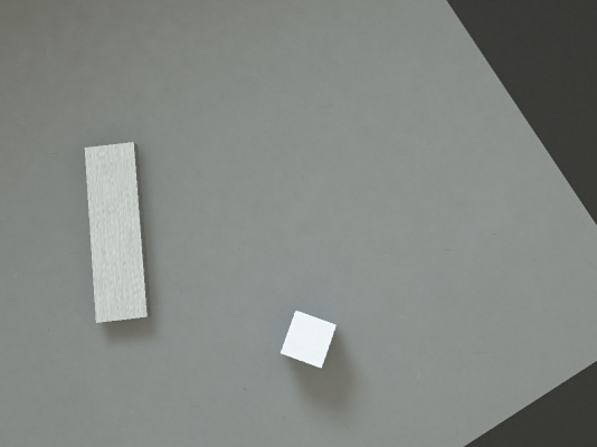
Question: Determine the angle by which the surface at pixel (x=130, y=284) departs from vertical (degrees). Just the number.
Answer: 90

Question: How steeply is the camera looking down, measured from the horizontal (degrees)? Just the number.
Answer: 84

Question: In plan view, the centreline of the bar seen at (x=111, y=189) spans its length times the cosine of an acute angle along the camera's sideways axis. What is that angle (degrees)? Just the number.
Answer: 84

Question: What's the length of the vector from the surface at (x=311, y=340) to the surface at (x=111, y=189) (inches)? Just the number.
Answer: 6

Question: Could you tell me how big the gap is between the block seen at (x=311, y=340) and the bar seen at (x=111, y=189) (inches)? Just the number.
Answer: 3

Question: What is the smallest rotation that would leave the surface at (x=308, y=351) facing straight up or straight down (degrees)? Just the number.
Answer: 0

